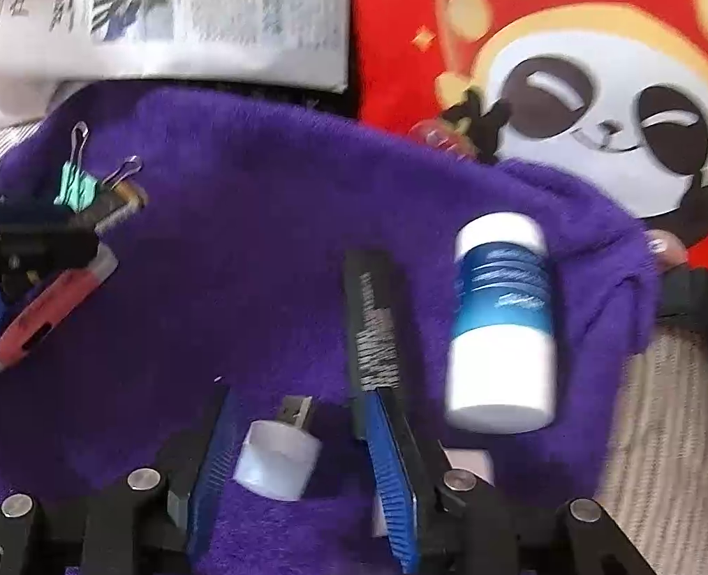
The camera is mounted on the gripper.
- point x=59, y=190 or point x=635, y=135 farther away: point x=59, y=190
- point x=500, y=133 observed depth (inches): 6
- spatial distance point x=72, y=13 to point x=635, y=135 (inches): 12
